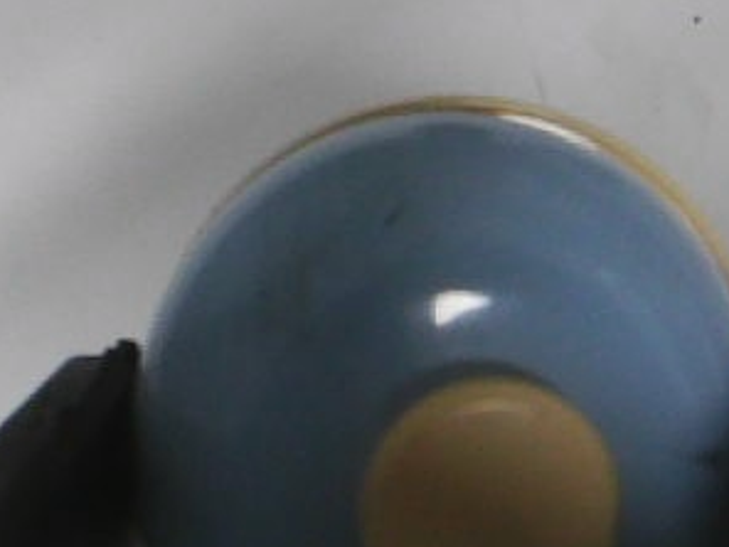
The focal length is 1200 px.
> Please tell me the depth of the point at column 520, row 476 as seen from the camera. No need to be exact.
Close to 10 centimetres.
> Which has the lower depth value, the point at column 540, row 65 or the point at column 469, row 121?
The point at column 469, row 121, it seems.
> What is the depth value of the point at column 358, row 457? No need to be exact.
Looks like 10 centimetres.
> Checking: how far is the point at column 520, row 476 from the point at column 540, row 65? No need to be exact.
My estimate is 15 centimetres.
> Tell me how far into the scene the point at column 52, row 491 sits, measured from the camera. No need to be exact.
Around 10 centimetres.
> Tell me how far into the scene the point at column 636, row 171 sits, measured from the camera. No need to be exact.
It's 23 centimetres away.
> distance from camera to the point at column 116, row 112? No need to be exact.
That's 22 centimetres.
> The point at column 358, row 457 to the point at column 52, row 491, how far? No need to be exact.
That's roughly 2 centimetres.
